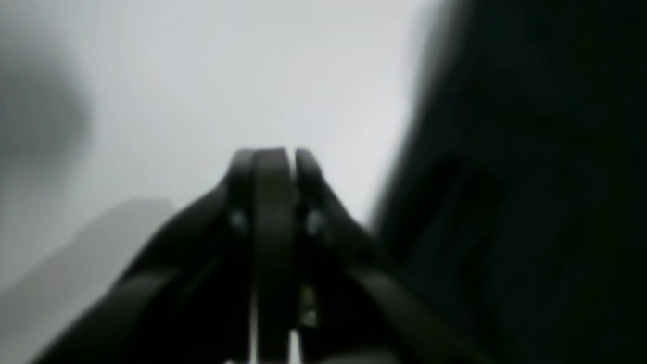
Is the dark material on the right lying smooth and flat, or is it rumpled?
Rumpled, with soft folds

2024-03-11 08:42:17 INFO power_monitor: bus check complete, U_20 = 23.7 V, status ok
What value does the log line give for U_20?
23.7 V

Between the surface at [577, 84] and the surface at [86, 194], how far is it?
18.8 cm

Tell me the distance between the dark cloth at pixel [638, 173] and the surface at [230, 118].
16.2 cm

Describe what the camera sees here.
A blurry, close-up view shows a pale surface with soft grey shadows on the left. Dark, rumpled material that looks like cloth fills the right side, and a black shape that looks like part of a gripper comes up from the bottom.

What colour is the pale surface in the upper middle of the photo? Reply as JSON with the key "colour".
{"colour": "light grey"}

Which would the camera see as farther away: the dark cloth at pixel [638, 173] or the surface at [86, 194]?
the dark cloth at pixel [638, 173]

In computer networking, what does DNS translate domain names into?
IP addresses

